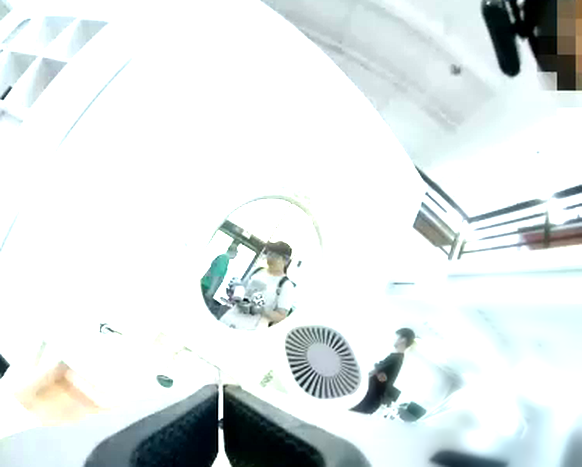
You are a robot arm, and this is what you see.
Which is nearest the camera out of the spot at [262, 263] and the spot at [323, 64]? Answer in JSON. {"value": "spot at [262, 263]"}
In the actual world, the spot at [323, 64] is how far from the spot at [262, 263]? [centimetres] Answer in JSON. {"value_cm": 111.5}
